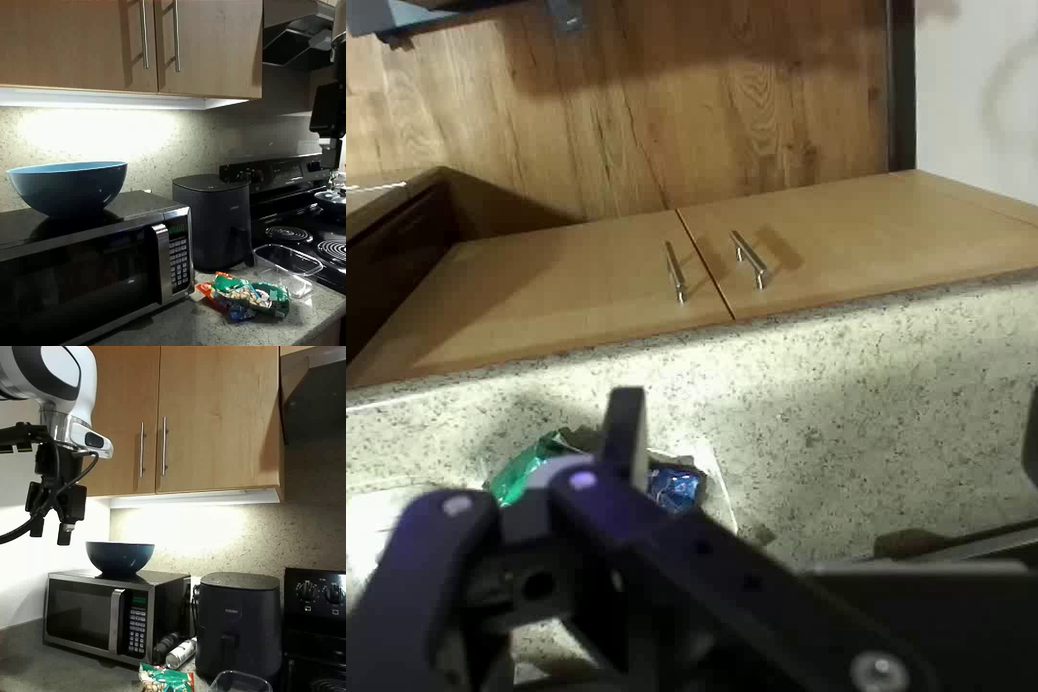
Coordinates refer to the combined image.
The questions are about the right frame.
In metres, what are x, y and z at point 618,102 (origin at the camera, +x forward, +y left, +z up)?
(1.318, 0.136, 0.454)

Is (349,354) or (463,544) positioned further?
(349,354)

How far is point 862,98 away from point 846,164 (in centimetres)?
12.5

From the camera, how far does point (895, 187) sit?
1205 millimetres

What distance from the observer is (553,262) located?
1046 millimetres

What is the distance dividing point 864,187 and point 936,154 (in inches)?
5.29

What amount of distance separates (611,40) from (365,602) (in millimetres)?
1333

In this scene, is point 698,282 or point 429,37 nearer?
point 698,282

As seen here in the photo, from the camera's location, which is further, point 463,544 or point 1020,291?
point 1020,291

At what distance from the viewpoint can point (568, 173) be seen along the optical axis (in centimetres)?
135.2

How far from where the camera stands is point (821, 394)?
0.620 meters

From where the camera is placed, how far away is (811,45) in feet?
4.336

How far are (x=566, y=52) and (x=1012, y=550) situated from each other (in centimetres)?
109.1

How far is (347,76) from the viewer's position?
49.22 inches

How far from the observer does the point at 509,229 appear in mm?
1375

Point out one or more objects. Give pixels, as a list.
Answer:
- green pack (524,469)

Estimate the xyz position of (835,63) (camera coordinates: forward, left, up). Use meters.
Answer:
(1.333, -0.273, 0.538)

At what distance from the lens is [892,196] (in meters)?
1.130
